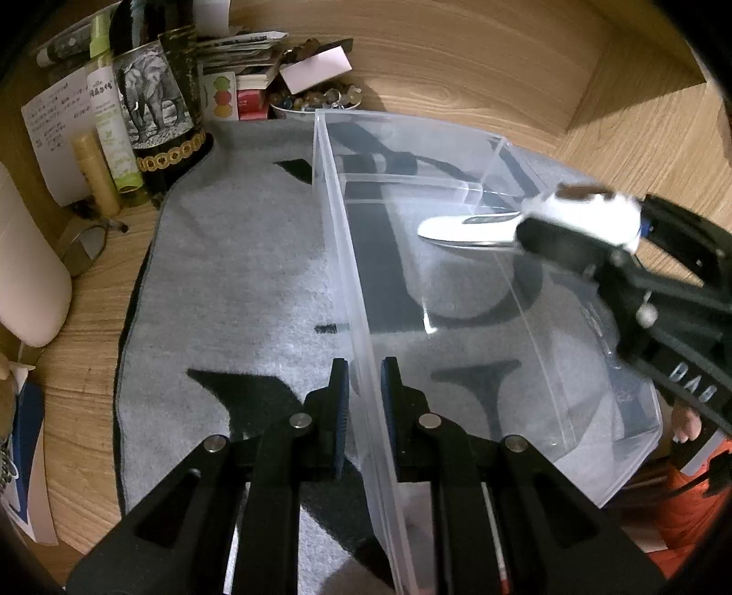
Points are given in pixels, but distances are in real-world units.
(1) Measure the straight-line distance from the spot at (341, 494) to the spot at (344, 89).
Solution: Estimated: 37.7 cm.
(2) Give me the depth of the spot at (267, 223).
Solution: It's about 19.8 cm away.
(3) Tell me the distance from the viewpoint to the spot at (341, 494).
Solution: 11.5 cm, roughly.
